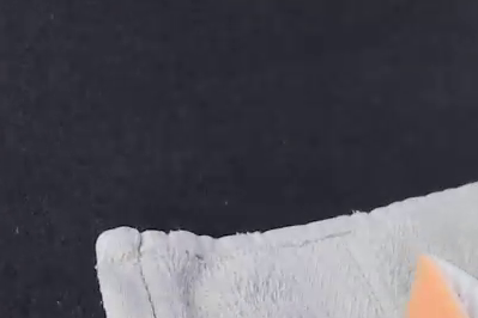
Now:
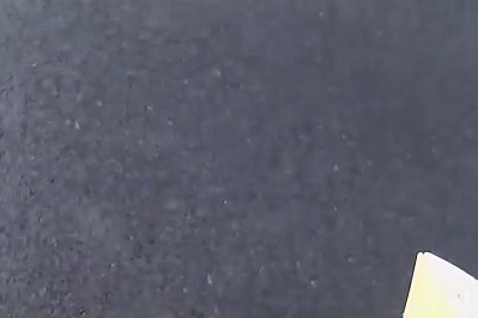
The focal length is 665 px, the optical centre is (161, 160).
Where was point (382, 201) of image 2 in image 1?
[105, 49]
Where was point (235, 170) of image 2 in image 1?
out of view
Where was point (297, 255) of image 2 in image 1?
[5, 120]
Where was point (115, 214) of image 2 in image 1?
out of view
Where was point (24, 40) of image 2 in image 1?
out of view
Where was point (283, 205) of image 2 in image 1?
out of view
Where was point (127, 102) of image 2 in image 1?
out of view
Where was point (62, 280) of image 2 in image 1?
out of view
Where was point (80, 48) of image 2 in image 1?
out of view
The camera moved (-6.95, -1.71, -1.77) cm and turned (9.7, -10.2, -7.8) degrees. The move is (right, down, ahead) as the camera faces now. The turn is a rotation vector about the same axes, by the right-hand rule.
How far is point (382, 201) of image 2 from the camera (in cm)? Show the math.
Same point in image 1: (105, 49)
Lens distortion: too large to triangulate
Depth ≈ 27.6 cm
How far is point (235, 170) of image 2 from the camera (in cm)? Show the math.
Same point in image 1: out of view, so can't triangulate
Depth ≈ 28.7 cm
